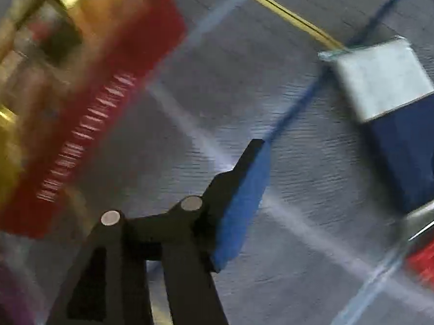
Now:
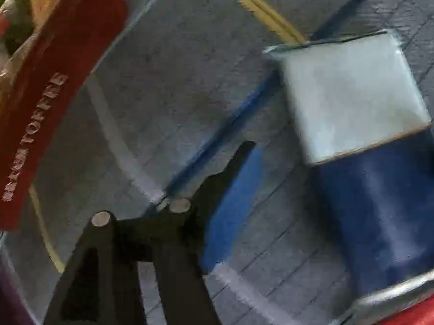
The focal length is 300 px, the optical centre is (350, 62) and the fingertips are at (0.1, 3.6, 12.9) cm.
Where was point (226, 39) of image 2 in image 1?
[283, 48]
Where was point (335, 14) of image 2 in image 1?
[361, 30]
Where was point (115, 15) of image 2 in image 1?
[178, 30]
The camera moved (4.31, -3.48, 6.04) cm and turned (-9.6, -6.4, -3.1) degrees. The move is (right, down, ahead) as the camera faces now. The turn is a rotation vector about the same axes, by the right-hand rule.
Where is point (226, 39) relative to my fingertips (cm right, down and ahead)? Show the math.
Same point in image 1: (283, 48)
Lens distortion: small
Without the rotation = (283, 48) rotated by (9.6, 6.4, 3.1) degrees = (319, -5)
Parallax in x = 319 - 226 = 93 px
Pixels from centre = 319 - 350 = -31 px
Depth = (focal length · move right - pixels from centre · move ahead) / parallax = (300 · 4.31 - (-31) · 6.04) / 93 = (1293 - (-187.24)) / 93 = 1480.24 / 93 = 15.9 cm
Right of the camera ≈ -7.0 cm
Down from the camera ≈ -1.3 cm
Offset = (right, down, depth) - fingertips = (-7.0, -1.3, 15.9) - (0.1, 3.6, 12.9) = (-7.1, -4.9, 3.0) cm
Would closing now pinch that exact spot? no
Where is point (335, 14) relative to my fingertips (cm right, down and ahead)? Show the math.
Same point in image 1: (361, 30)
Lens distortion: small
Without the rotation = (361, 30) rotated by (9.6, 6.4, 3.1) degrees = (399, -21)
Parallax in x = 399 - 335 = 64 px
Pixels from centre = 399 - 350 = 49 px
Depth = (focal length · move right - pixels from centre · move ahead) / parallax = (300 · 4.31 - 49 · 6.04) / 64 = (1293 - 295.96) / 64 = 997.04 / 64 = 15.6 cm
Right of the camera = (x - centre x) · depth / focal length = (335 - 350) · 15.6 / 300 = -0.8 cm
Down from the camera = (y - centre y) · depth / focal length = (14 - 62) · 15.6 / 300 = -2.5 cm
Offset = (right, down, depth) - fingertips = (-0.8, -2.5, 15.6) - (0.1, 3.6, 12.9) = (-0.9, -6.1, 2.7) cm
Would closing now pinch that exact spot? no
